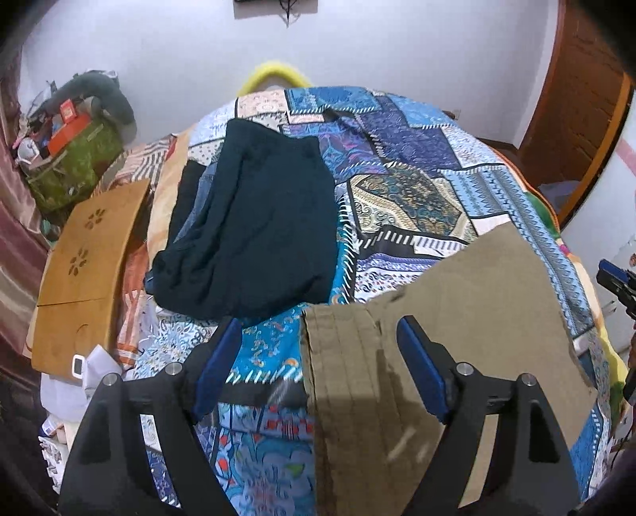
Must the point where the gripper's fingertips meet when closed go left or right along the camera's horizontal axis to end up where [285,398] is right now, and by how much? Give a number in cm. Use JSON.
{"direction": "left", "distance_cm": 3.0}

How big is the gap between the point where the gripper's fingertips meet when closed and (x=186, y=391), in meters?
0.083

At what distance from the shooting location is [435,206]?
0.338 m

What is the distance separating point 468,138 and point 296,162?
1.459ft

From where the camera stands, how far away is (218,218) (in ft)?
1.004

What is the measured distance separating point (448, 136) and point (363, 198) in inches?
14.44

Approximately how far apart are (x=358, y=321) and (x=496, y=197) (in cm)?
43.6

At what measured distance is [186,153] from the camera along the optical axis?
474mm

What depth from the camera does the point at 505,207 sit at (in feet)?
1.236

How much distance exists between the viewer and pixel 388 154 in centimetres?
48.2

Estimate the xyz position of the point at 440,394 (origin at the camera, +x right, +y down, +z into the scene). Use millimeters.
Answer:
(39, 44, 62)

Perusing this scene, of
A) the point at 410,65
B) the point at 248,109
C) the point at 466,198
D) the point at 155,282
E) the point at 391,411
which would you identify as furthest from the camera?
the point at 410,65

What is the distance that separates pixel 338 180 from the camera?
0.399 m

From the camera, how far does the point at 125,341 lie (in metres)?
0.314

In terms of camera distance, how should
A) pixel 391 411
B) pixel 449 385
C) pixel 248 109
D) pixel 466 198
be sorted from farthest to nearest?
pixel 248 109 > pixel 466 198 > pixel 391 411 > pixel 449 385

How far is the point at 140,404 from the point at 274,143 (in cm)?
40.8

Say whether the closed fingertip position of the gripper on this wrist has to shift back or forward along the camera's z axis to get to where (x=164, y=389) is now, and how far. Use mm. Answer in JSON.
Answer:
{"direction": "back", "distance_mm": 75}

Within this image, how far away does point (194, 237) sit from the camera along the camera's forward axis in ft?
0.959

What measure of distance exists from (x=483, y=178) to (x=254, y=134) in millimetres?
473

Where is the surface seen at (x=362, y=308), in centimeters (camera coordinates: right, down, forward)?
(3.5, 4.2, 19.1)

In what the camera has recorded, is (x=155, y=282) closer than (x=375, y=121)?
Yes

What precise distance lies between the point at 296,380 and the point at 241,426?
88mm

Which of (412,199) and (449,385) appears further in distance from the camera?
(412,199)

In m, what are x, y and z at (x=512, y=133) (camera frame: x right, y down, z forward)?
(1.797, -1.143, 1.523)

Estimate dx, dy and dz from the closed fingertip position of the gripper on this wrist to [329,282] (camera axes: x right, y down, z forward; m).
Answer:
(0.011, -0.006, 0.128)

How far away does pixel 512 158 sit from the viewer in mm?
1560

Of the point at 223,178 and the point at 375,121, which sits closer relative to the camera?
the point at 223,178
